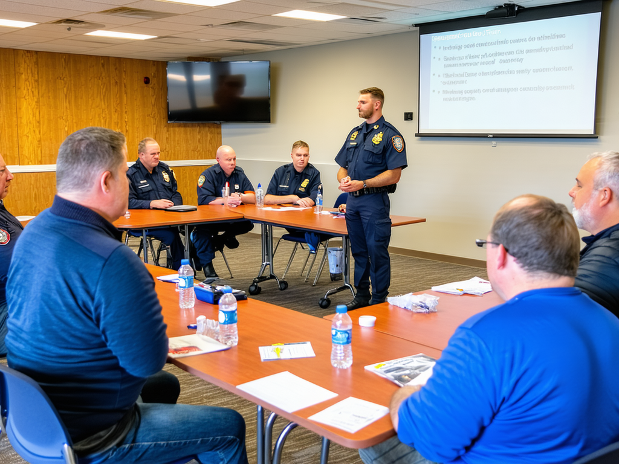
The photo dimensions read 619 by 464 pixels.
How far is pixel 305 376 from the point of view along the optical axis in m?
1.93

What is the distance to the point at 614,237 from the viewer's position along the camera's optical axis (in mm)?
2114

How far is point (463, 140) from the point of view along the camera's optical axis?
7.05m

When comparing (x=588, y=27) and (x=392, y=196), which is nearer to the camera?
(x=588, y=27)

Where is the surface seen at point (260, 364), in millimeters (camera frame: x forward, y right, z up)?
(2041, -162, -436)

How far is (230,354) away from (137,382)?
1.32 feet

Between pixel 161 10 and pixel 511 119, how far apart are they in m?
3.72

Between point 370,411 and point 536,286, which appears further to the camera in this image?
point 370,411

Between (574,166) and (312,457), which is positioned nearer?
(312,457)

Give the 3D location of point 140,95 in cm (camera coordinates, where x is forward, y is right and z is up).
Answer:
(979, -266, 215)

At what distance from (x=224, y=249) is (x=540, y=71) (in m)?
4.50

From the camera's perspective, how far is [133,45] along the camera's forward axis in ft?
27.3

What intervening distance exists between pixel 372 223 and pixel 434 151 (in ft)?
8.77

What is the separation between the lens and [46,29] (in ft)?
23.1

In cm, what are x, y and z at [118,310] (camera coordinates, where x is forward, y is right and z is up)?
(164, -50, -21)

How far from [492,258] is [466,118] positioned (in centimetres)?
576

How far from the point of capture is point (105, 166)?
1825 mm

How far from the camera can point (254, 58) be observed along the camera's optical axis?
9721 mm

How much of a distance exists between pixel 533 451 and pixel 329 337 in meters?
1.06

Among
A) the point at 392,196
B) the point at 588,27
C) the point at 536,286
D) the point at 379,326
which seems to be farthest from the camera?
the point at 392,196

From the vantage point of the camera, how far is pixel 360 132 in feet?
17.4

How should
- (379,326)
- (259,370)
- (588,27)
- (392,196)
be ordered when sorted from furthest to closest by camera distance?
1. (392,196)
2. (588,27)
3. (379,326)
4. (259,370)

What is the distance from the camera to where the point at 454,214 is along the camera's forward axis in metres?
7.28
